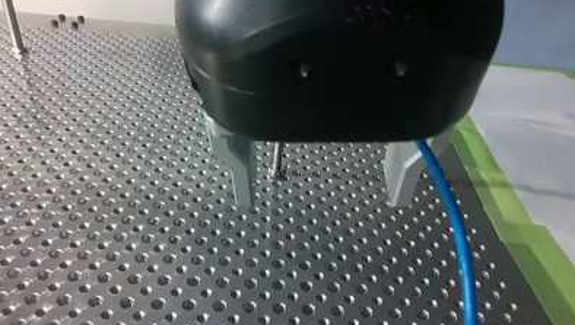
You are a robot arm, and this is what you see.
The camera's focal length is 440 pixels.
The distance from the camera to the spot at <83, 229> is 34 centimetres.
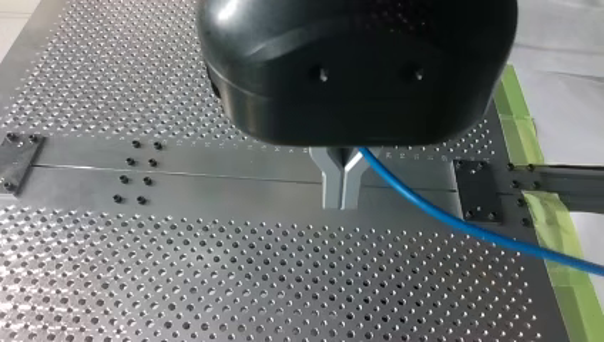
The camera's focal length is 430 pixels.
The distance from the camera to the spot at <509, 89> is 71 centimetres.
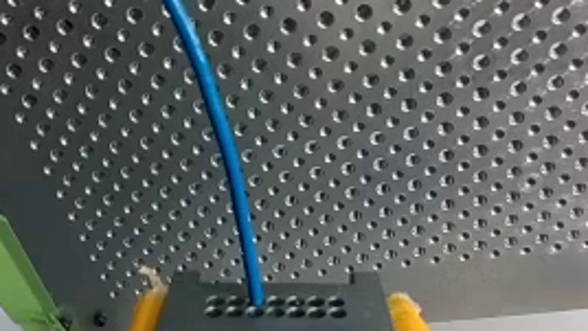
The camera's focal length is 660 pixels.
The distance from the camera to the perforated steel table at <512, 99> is 39 centimetres.
